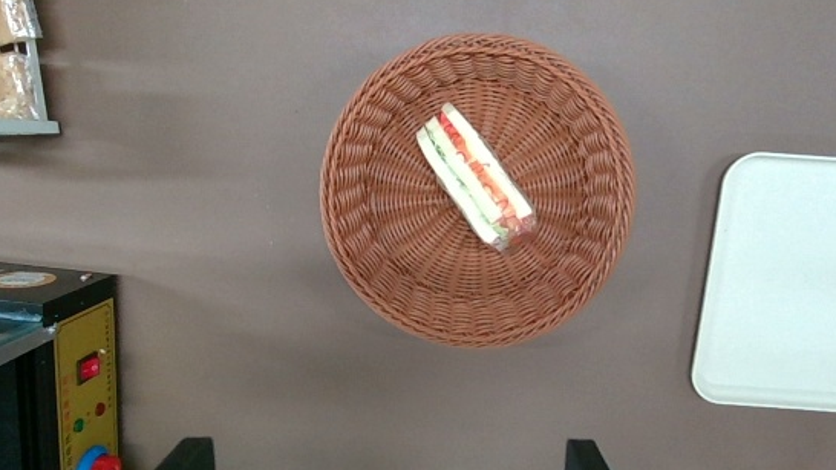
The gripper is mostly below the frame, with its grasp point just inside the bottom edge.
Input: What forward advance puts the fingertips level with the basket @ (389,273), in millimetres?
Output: About 445 mm, forward only.
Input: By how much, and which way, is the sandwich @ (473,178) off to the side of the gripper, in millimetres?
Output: Just about 44 mm right.
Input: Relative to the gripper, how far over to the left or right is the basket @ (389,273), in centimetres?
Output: Close to 3.6 cm left.
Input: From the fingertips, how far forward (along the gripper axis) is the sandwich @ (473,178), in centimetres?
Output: Looks like 36.0 cm.
